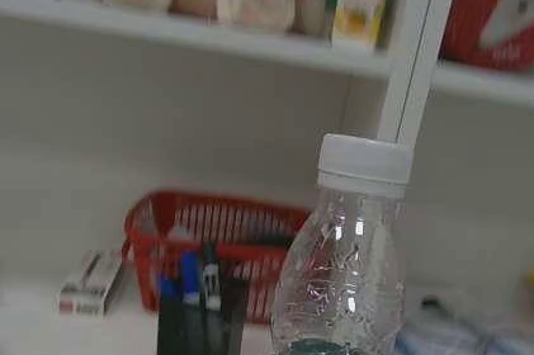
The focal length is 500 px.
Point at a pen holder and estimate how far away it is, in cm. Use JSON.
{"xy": [198, 339], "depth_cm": 47.3}
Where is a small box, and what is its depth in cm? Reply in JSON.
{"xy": [85, 293], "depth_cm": 60.1}
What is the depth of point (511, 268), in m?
0.803
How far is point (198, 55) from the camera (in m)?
0.650
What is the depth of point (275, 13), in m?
0.451
